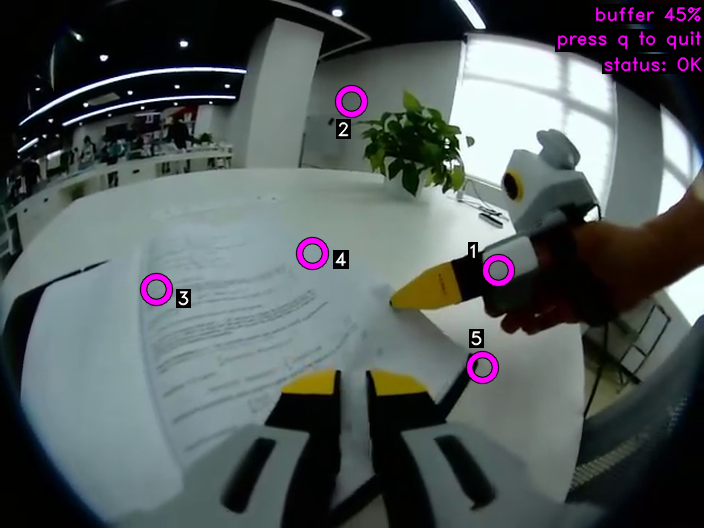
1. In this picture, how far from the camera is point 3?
Approx. 140 millimetres.
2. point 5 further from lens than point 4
Nope.
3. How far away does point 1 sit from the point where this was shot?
Approx. 112 millimetres.
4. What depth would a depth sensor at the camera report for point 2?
Approx. 2684 millimetres.
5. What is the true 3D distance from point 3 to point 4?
Approx. 166 millimetres.
